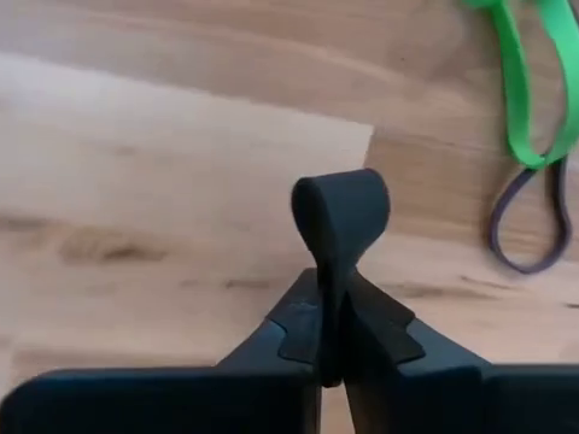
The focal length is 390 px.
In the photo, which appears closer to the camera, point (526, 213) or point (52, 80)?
point (52, 80)

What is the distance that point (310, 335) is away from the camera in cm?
6.6

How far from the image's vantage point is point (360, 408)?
7.7 cm

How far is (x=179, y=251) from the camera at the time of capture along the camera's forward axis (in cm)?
12.7

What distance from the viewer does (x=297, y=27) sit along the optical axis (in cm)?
10.6

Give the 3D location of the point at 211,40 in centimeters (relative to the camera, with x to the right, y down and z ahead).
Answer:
(-2.1, -4.8, 10.6)

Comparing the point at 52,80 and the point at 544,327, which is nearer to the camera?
the point at 52,80

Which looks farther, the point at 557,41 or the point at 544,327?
the point at 544,327

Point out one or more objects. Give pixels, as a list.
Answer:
- black rubber band (339,216)

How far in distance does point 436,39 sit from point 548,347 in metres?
0.127

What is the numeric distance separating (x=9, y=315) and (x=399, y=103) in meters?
0.143

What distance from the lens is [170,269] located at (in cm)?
12.9

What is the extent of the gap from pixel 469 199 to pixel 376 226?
1.92 inches

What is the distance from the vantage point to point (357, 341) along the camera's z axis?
0.077m

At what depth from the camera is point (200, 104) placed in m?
0.111

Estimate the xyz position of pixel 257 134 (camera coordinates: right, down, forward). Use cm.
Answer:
(-0.9, -2.4, 11.5)

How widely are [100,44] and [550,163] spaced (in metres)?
0.136

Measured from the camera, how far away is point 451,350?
6.2 centimetres
